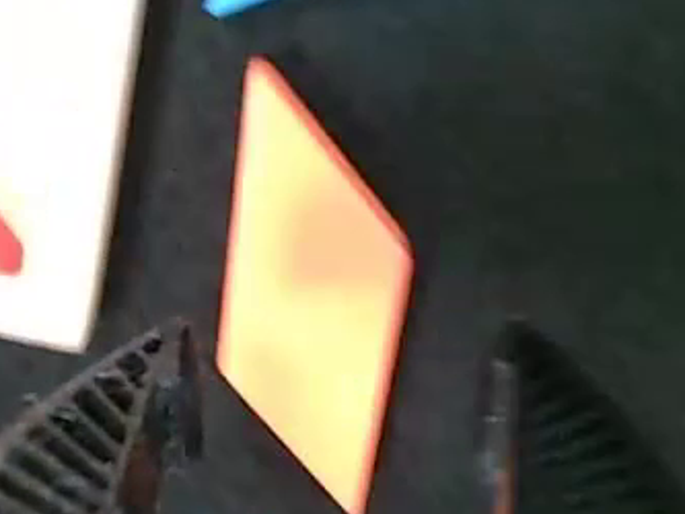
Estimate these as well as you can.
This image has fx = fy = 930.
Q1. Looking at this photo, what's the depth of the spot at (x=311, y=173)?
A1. Approx. 5.1 in

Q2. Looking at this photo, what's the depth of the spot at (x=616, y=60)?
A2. Approx. 5.2 in

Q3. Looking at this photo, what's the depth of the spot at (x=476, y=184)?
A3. Approx. 5.5 in

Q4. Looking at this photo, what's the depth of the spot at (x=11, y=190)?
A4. Approx. 5.3 in

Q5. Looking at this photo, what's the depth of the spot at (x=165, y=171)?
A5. Approx. 5.4 in

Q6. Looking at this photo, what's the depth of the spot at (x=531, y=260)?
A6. Approx. 5.7 in

